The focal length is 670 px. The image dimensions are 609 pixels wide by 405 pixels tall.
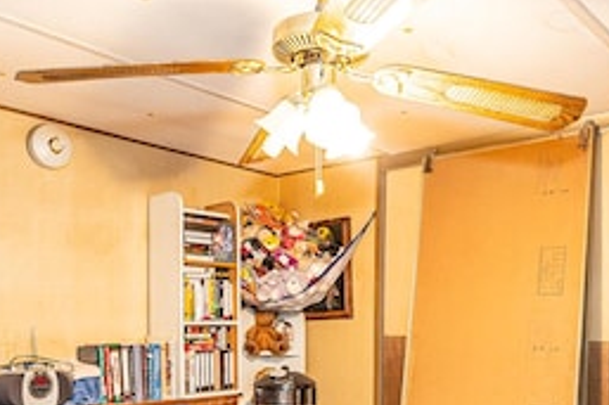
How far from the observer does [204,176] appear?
3719mm

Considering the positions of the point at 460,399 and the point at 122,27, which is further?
the point at 460,399

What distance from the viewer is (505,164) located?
3.24m

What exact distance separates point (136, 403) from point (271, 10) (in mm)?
1780

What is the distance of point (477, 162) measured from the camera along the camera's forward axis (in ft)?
10.9

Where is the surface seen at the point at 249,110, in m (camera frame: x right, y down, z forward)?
(-0.22, -0.37, 2.99)

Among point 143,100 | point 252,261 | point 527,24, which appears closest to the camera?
point 527,24

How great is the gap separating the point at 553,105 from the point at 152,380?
7.02ft

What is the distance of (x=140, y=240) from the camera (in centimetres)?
336

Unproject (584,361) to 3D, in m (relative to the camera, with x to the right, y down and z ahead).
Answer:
(1.26, 0.72, 2.88)

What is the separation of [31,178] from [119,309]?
70 cm

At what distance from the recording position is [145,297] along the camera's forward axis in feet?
11.0

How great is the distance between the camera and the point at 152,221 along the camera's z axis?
3.39 m

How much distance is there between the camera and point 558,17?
6.87ft

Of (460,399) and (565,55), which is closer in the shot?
(565,55)

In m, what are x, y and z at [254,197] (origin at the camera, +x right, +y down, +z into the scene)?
(-0.28, 0.00, 4.02)

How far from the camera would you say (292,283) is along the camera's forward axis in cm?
358

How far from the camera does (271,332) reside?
367 centimetres

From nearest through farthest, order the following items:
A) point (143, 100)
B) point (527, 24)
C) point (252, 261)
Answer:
point (527, 24), point (143, 100), point (252, 261)

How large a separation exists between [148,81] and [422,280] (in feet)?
5.31

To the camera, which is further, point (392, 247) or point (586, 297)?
point (392, 247)

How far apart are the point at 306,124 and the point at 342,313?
2154 mm

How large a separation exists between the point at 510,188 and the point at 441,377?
3.18 ft
